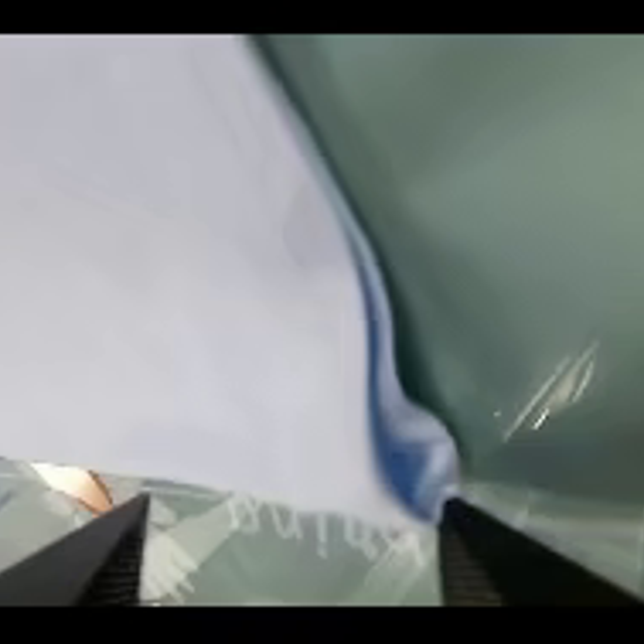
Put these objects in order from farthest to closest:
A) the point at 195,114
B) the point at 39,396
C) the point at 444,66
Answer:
1. the point at 39,396
2. the point at 195,114
3. the point at 444,66

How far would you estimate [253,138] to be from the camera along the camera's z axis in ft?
0.49

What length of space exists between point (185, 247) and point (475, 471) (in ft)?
0.27

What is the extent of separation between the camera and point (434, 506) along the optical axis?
7.06 inches

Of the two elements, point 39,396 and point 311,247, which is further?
point 39,396

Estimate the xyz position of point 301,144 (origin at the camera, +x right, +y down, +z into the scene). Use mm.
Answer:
(-4, -32, 143)

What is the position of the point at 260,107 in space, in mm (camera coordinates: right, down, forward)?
(-11, -39, 144)

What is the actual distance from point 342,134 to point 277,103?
0.046 ft

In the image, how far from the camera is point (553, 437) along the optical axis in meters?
0.15

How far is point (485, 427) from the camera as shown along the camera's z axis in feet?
0.51

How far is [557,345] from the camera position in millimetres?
135

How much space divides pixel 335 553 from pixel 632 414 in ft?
0.36

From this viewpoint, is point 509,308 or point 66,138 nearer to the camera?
point 509,308

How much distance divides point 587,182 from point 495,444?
0.06 metres

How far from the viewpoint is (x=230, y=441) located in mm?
219

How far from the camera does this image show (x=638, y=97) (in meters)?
0.10

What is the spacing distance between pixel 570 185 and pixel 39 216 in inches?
5.80

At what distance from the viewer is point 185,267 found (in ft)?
0.61

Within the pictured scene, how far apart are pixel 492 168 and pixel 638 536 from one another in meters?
0.08

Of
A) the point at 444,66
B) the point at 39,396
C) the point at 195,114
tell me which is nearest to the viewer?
the point at 444,66

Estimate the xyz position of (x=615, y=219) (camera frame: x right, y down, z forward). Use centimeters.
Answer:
(4.2, -1.5, 11.7)

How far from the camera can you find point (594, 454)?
0.470ft

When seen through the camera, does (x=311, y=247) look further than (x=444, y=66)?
Yes
